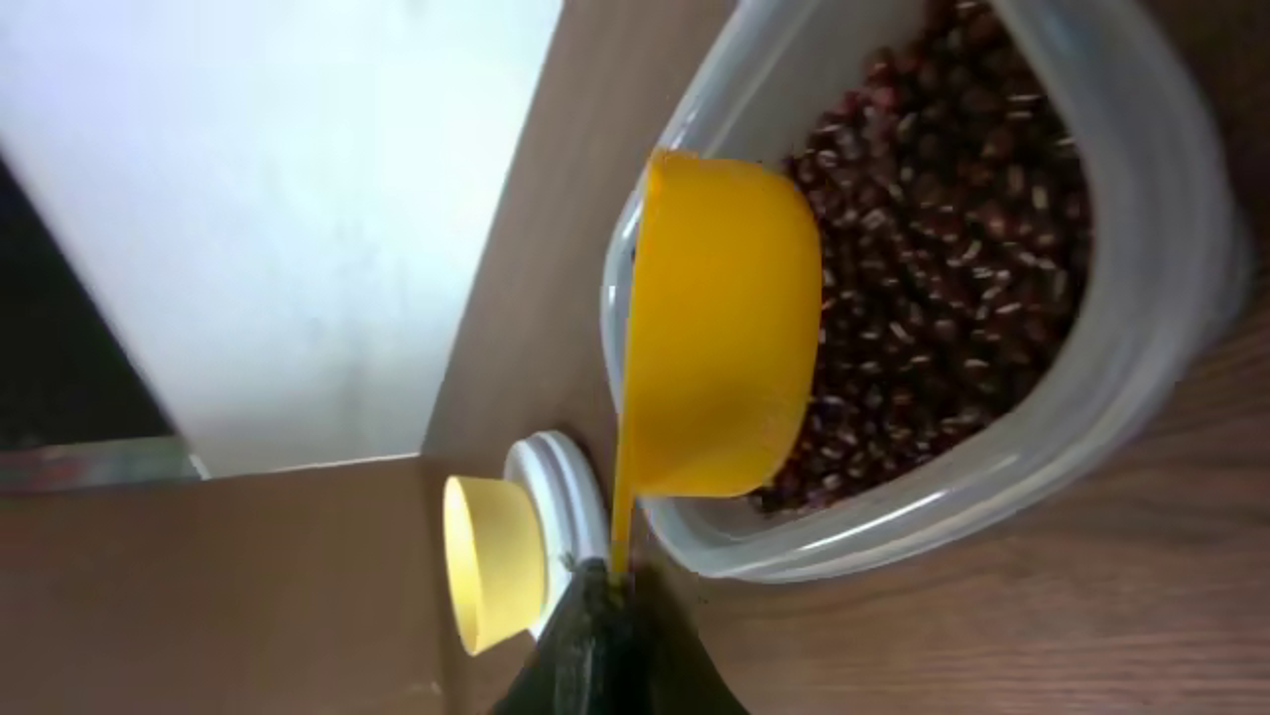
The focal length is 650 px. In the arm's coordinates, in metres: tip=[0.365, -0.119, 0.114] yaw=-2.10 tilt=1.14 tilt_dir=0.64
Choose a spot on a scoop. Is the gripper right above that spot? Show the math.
Scoop: at (719, 326)
Where the gripper would land: (888, 537)
Error right in the picture ~ -0.007 m
Error up in the picture ~ 0.039 m
Picture right, in the arm's axes = (cos(yaw), sin(yaw)) = (cos(-2.10), sin(-2.10)) = (-0.505, -0.863)
Picture up, in the arm's axes = (-sin(yaw), cos(yaw)) = (0.863, -0.505)
Move = error right * picture right + error up * picture up = -0.007 * (-0.505, -0.863) + 0.039 * (0.863, -0.505) = (0.037, -0.014) m
Target = tip + move = (0.365, -0.119) + (0.037, -0.014) = (0.402, -0.133) m
Length of the move = sqrt(0.037**2 + (-0.014)**2) = 0.040 m
Lined up (within 0.02 m)? 0.040 >= 0.02, so no
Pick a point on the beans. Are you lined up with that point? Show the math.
Beans: at (933, 259)
Where the gripper would land: (888, 537)
Error right in the picture ~ -0.020 m (measured parallel to the ground, though from here the point appears right of the landing spot)
Error up in the picture ~ 0.053 m
Picture right, in the arm's axes = (cos(yaw), sin(yaw)) = (cos(-2.10), sin(-2.10)) = (-0.505, -0.863)
Picture up, in the arm's axes = (-sin(yaw), cos(yaw)) = (0.863, -0.505)
Move = error right * picture right + error up * picture up = -0.020 * (-0.505, -0.863) + 0.053 * (0.863, -0.505) = (0.056, -0.010) m
Target = tip + move = (0.365, -0.119) + (0.056, -0.010) = (0.421, -0.129) m
Length of the move = sqrt(0.056**2 + (-0.010)**2) = 0.057 m
Lined up (within 0.02 m)? 0.057 >= 0.02, so no
